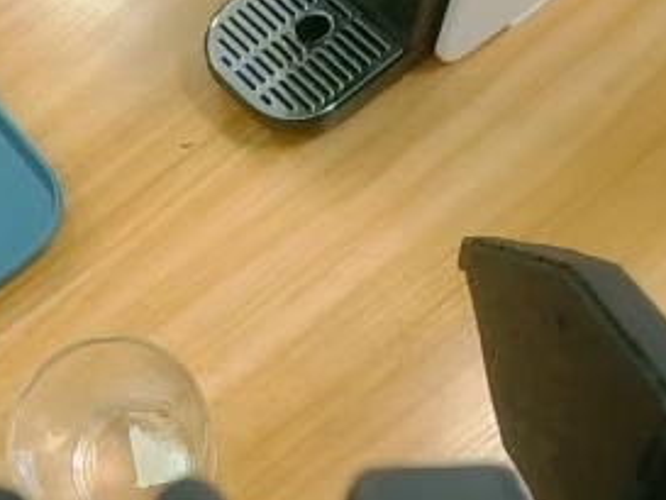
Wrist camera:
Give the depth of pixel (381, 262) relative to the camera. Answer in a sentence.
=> Along the camera's viewing axis, pixel (381, 262) is 361 mm out.
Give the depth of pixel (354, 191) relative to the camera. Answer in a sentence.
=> Along the camera's viewing axis, pixel (354, 191) is 375 mm out.
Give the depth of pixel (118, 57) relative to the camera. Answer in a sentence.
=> Along the camera's viewing axis, pixel (118, 57) is 400 mm out.
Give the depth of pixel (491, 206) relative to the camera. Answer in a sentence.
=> Along the camera's viewing axis, pixel (491, 206) is 376 mm out.
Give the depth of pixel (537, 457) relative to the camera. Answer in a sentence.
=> Along the camera's viewing axis, pixel (537, 457) is 104 mm out.
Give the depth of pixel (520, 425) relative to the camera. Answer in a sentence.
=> Along the camera's viewing axis, pixel (520, 425) is 108 mm out.
